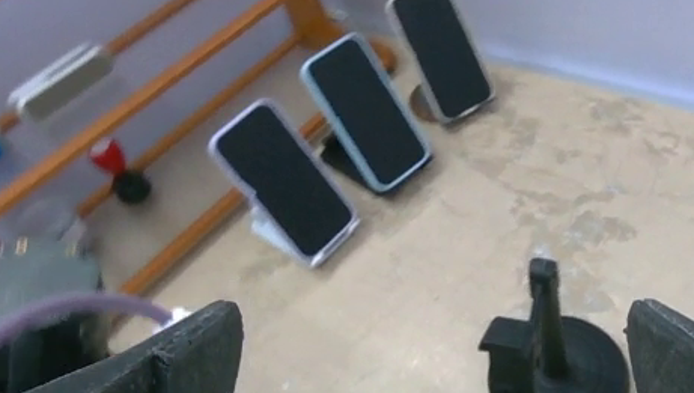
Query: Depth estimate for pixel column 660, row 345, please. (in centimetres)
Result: 11.9 cm.
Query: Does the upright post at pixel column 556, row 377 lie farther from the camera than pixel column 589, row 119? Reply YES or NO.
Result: NO.
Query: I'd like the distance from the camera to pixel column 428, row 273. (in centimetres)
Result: 62.4 cm.
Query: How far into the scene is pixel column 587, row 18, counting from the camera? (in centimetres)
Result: 71.9 cm.
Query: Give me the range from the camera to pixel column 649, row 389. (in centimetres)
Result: 12.5 cm.
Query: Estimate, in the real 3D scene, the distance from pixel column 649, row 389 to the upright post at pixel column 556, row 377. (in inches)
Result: 15.2 in.
